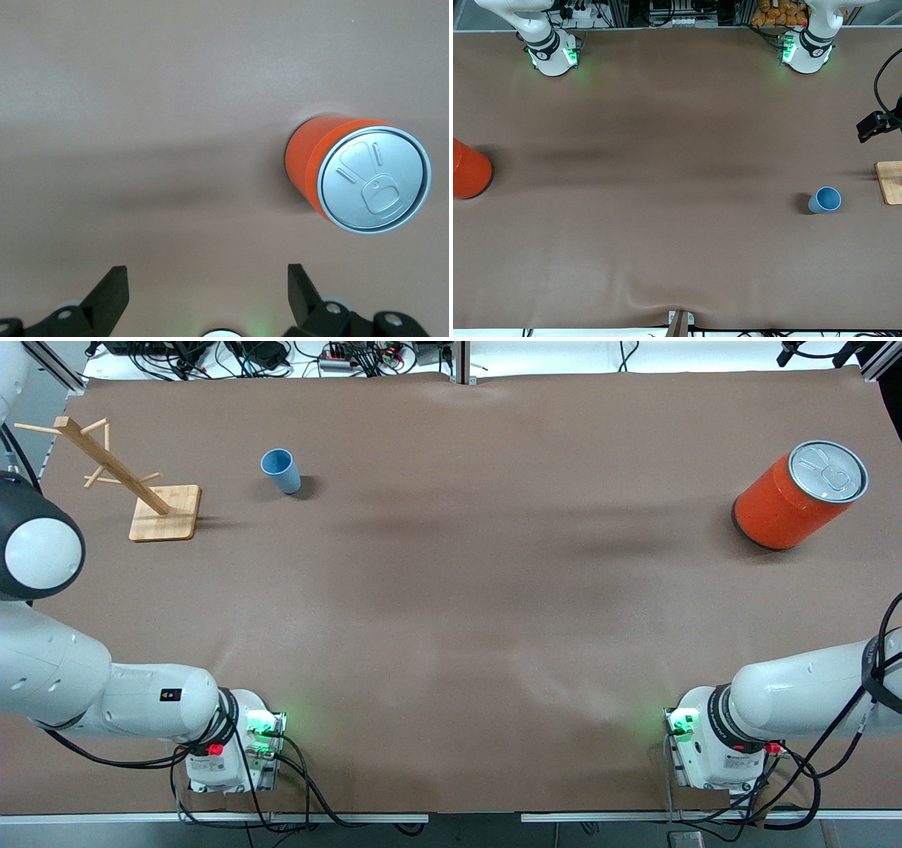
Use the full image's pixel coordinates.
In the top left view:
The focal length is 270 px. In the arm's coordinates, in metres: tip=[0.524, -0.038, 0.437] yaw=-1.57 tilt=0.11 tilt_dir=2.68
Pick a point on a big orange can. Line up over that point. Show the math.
Big orange can: at (358, 179)
Going straight down, the gripper lands at: (229, 153)
Gap right in the picture ~ 0.194 m
Gap up in the picture ~ -0.006 m
Picture right, in the arm's axes = (cos(yaw), sin(yaw)) = (cos(-1.57), sin(-1.57)) = (0.001, -1.000)
Picture up, in the arm's axes = (-sin(yaw), cos(yaw)) = (1.000, 0.001)
Move = gap right * picture right + gap up * picture up = 0.194 * (0.001, -1.000) + (-0.006) * (1.000, 0.001) = (-0.006, -0.194) m
Target = tip + move = (0.524, -0.038) + (-0.006, -0.194) = (0.518, -0.232) m
Length of the move = sqrt((-0.006)**2 + (-0.194)**2) = 0.194 m
Lined up to begin with (within 0.02 m)? 0.194 >= 0.02, so no
